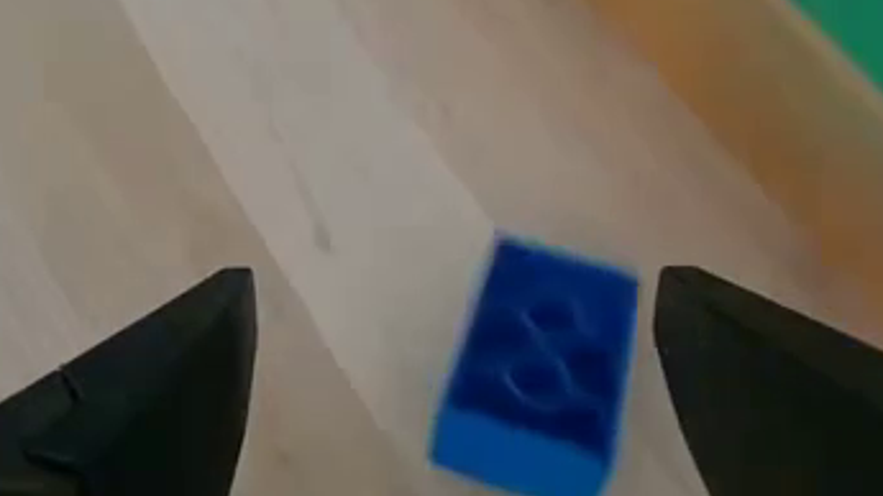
Any idea how wide the blue brick at <528, 423> is? A rough figure will do. Reply in plain English.

Around 3 centimetres, I'd say.

Estimate the camera's range to the blue brick at <528, 423>. A rough figure will do. Reply in plain English.

Its depth is about 15 centimetres.

What would a ruler say the blue brick at <528, 423> is, lengthwise? A rough figure will do. Reply in plain English.

It's about 5 centimetres long.

